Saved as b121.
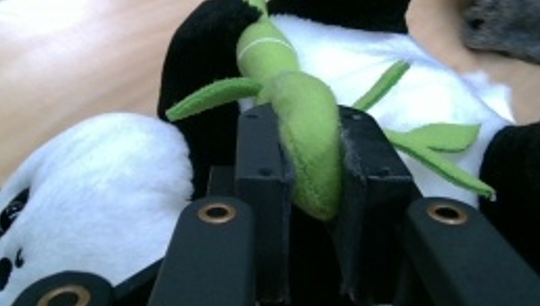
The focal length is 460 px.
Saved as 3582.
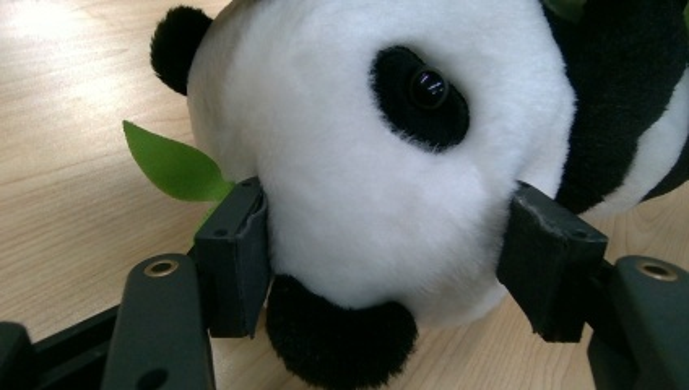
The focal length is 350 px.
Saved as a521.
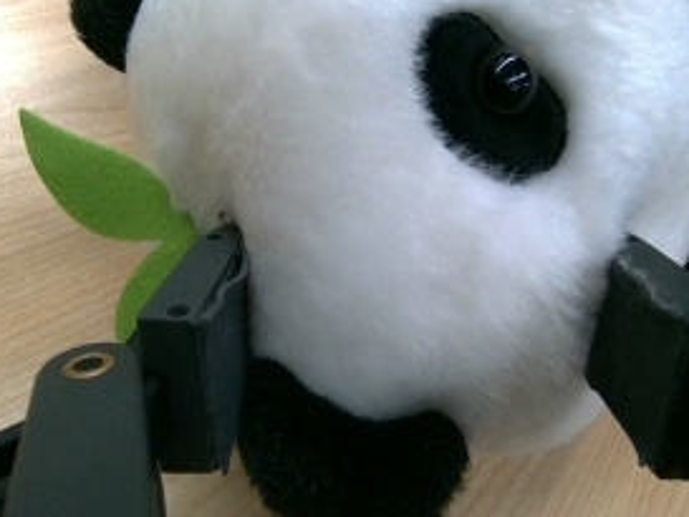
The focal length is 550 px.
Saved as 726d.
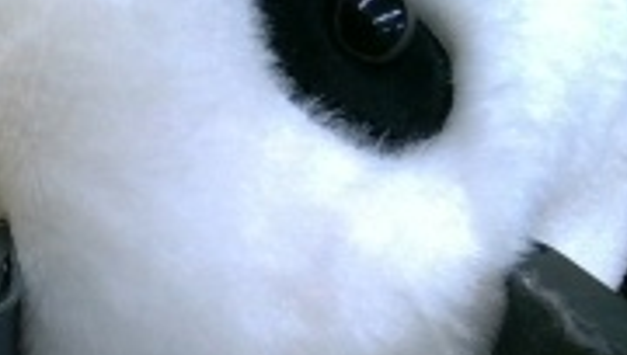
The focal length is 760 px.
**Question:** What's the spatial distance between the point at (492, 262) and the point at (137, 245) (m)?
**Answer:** Roughly 0.036 m in a straight line.

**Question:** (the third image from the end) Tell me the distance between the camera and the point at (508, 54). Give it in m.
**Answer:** It's about 0.074 m away.

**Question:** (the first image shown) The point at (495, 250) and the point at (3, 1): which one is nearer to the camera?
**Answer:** The point at (495, 250) is closer to the camera.

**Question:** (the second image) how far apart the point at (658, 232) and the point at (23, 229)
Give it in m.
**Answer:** Somewhere around 0.339 m.

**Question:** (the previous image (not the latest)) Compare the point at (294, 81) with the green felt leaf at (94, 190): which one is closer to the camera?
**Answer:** It's the point at (294, 81).

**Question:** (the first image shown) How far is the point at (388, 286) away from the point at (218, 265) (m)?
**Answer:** Straight line: 0.038 m.

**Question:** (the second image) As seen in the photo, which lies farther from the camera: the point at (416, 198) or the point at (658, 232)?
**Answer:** The point at (658, 232) is deeper.

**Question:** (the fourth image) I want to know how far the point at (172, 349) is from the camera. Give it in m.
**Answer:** 0.071 m, roughly.

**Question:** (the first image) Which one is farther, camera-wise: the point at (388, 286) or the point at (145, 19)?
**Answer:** The point at (145, 19) is the more distant one.

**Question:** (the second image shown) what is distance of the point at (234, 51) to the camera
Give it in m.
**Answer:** Looks like 0.089 m.

